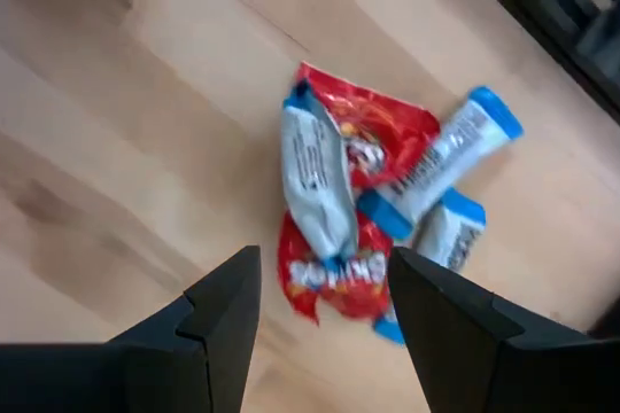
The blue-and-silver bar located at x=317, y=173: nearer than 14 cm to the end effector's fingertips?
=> yes
